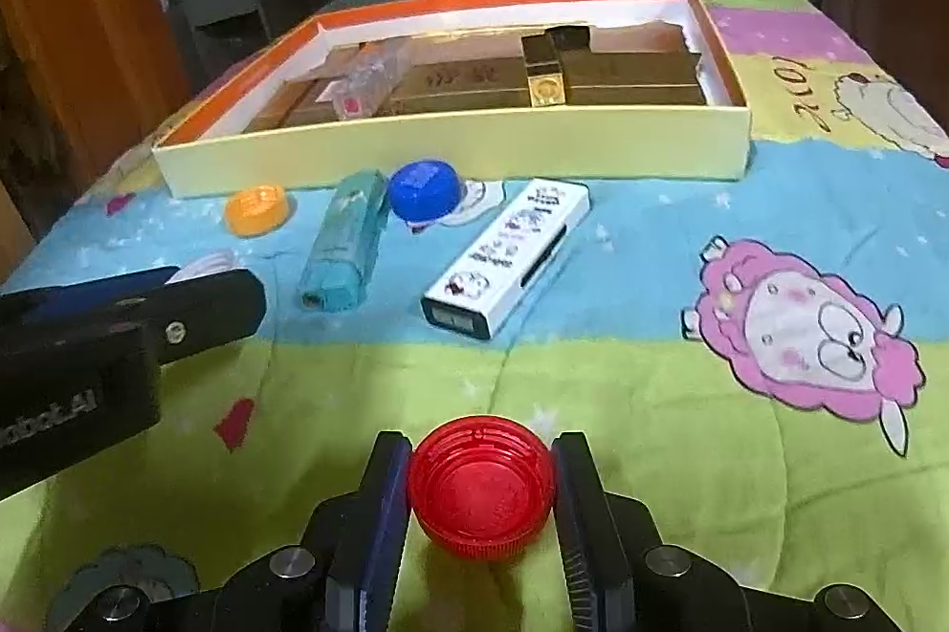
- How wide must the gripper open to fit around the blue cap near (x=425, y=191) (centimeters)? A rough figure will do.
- Around 3 centimeters, I'd say.
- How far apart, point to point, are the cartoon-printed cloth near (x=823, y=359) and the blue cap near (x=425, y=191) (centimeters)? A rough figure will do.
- About 16 centimeters, straight-line.
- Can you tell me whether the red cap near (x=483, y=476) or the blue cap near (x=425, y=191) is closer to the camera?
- That would be the red cap.
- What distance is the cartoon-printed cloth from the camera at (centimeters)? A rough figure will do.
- The cartoon-printed cloth sits about 16 centimeters away.
